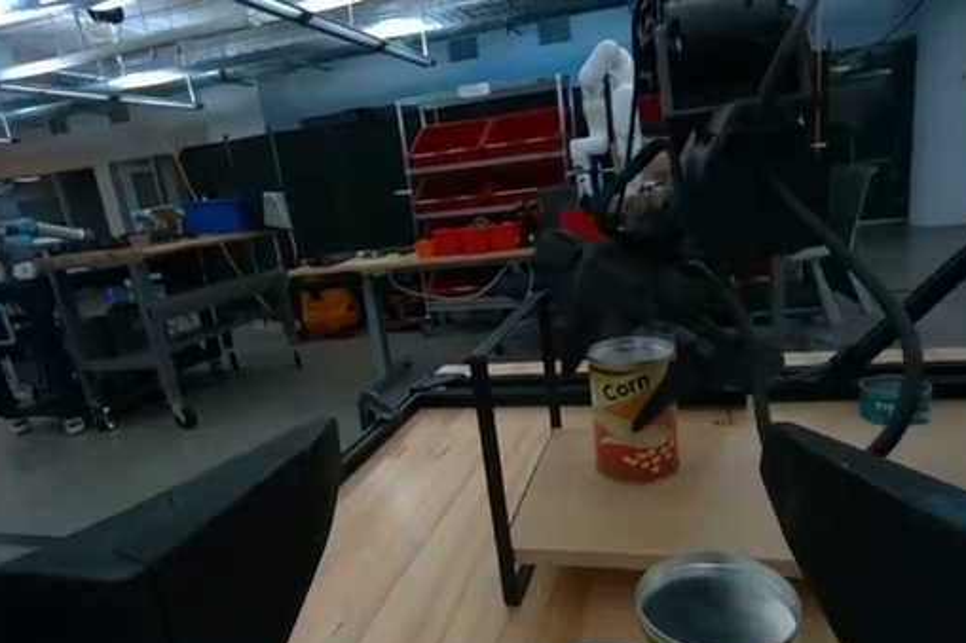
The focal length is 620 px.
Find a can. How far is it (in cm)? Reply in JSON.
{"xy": [720, 606], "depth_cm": 26.3}
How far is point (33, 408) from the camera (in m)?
3.635
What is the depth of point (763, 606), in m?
0.259
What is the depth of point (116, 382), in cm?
373.4
